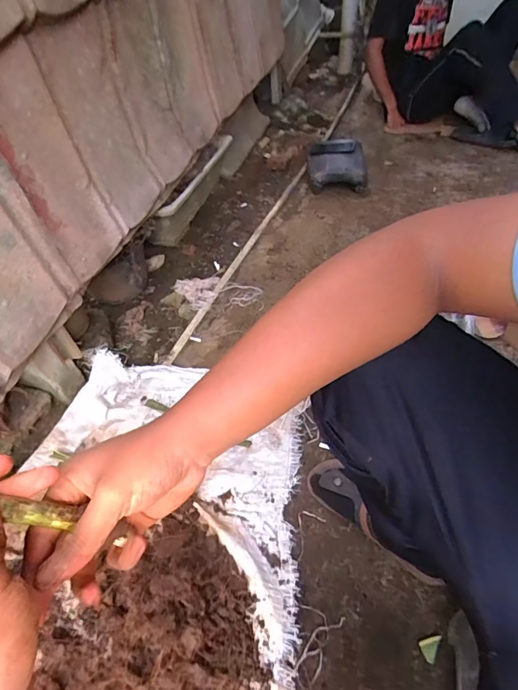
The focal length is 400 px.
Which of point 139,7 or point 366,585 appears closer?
point 366,585

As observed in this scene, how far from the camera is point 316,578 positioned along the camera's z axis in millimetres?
663

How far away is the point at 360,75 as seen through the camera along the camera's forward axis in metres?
2.090

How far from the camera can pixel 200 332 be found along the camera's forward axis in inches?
43.19

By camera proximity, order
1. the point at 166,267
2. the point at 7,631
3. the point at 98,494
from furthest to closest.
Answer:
the point at 166,267
the point at 98,494
the point at 7,631

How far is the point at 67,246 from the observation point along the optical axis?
0.762m

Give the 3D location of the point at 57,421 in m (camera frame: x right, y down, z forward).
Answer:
(-0.454, 0.172, 0.910)

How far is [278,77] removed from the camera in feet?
5.743

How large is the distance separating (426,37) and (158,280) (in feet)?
4.562

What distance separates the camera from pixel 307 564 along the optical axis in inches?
26.63

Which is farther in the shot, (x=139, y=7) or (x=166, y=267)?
(x=166, y=267)

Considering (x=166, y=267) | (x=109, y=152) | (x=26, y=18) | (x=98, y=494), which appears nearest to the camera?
(x=98, y=494)

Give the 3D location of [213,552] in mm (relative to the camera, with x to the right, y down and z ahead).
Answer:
(-77, 356, 694)

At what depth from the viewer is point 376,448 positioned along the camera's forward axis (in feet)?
1.259

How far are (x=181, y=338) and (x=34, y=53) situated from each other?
624mm

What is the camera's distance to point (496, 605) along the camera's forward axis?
33.2 centimetres

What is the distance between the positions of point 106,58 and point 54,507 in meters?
0.896

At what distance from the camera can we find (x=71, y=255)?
772 mm

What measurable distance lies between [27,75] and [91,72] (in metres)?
0.174

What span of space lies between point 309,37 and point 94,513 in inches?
95.15

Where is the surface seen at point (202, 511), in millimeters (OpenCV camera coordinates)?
(-104, 309, 748)

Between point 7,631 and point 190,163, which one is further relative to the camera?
point 190,163

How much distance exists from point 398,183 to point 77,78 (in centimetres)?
106.8
